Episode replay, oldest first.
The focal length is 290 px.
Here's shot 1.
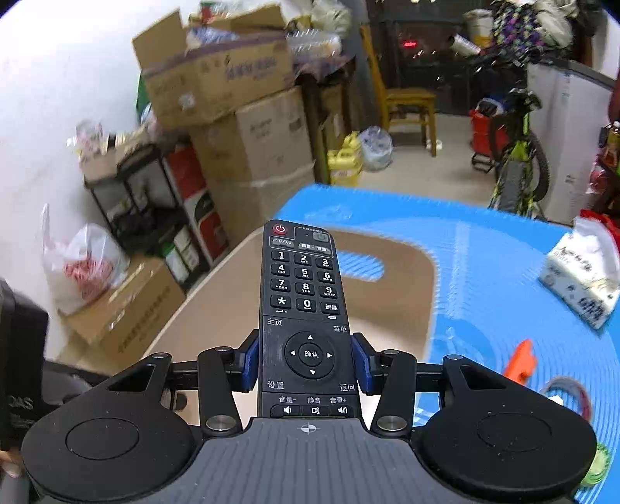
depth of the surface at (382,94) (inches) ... 60.7
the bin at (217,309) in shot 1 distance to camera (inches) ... 11.4
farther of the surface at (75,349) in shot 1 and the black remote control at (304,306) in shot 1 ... surface at (75,349) in shot 1
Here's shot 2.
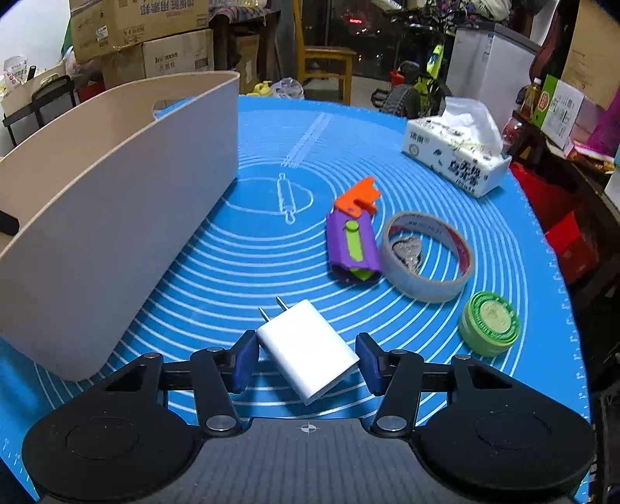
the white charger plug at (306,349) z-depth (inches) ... 5.1
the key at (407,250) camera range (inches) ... 9.2
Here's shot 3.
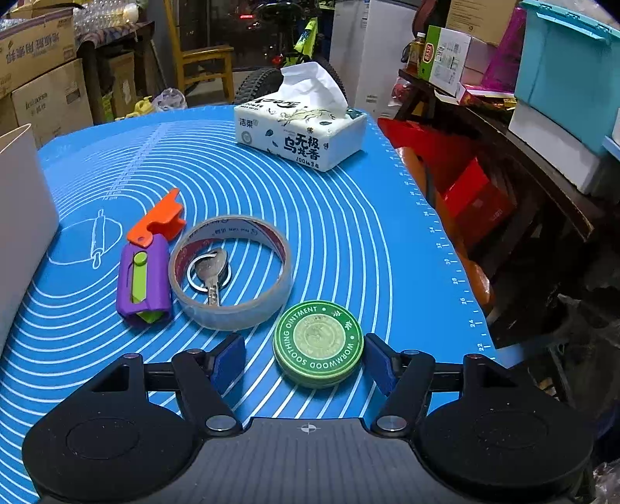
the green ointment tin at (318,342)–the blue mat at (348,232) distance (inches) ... 4.5
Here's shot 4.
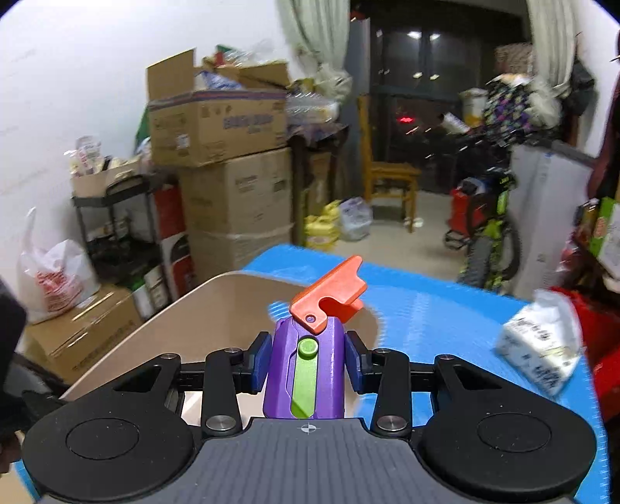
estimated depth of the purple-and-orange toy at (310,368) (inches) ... 4.4
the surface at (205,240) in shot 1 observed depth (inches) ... 45.8
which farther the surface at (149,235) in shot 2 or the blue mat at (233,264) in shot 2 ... blue mat at (233,264) in shot 2
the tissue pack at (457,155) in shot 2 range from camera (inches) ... 11.9
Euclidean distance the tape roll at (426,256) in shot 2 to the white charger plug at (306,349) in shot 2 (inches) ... 6.3
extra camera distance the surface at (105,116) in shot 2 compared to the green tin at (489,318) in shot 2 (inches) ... 3.1
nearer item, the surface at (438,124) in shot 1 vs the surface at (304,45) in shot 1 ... surface at (304,45) in shot 1
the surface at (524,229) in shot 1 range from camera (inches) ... 16.4
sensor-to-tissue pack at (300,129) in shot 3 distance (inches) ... 10.6
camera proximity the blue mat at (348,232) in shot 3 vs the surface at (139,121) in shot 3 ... blue mat at (348,232) in shot 3
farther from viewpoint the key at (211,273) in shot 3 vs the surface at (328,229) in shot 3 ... surface at (328,229) in shot 3
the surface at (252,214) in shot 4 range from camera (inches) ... 40.5
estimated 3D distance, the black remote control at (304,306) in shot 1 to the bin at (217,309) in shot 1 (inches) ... 7.4
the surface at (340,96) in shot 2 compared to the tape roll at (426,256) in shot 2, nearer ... tape roll at (426,256) in shot 2
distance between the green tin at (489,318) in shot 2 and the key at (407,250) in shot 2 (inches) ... 3.6
